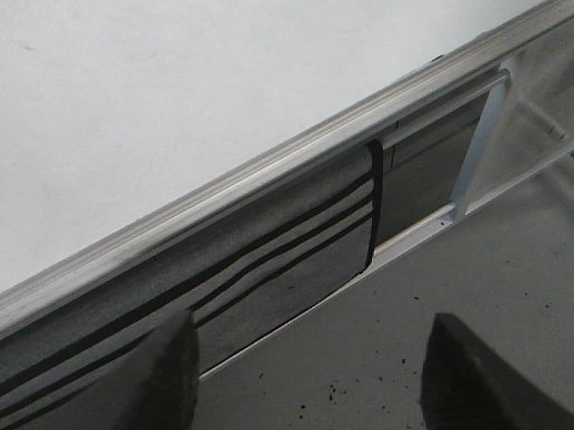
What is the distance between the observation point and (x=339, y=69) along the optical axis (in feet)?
1.037

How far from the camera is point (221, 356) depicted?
642mm

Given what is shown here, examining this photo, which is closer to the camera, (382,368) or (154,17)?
(154,17)

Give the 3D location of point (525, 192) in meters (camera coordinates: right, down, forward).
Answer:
(0.529, -0.050, 1.194)

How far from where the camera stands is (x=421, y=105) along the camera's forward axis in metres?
0.357

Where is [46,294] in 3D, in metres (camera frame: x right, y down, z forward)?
(-0.129, 0.042, 0.306)

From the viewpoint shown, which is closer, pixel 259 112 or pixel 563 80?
pixel 259 112

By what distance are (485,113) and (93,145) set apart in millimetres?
386

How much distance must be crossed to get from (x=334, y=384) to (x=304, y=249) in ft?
2.030

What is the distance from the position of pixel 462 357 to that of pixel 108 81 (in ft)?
0.750

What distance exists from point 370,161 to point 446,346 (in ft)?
1.191

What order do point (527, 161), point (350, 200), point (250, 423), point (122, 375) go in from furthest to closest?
point (250, 423) > point (527, 161) > point (350, 200) > point (122, 375)

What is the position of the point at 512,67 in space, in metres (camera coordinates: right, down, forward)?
(0.193, -0.127, 0.459)

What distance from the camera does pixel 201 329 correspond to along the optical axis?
531mm

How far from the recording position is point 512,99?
0.507 m

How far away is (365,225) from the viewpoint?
549mm

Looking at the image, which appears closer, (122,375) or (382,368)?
(122,375)

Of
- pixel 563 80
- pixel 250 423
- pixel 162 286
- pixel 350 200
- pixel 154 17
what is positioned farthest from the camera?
pixel 250 423

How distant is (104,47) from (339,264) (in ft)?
1.283

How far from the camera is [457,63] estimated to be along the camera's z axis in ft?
1.128

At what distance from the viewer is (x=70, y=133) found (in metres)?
0.272

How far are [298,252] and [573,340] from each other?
0.789m

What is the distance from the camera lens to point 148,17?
26.4cm
